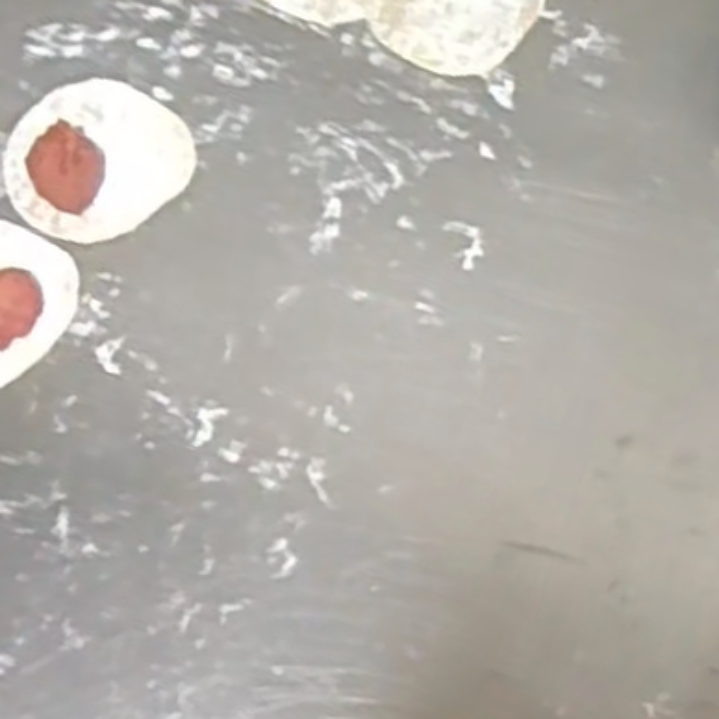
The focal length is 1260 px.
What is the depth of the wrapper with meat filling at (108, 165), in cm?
58.5
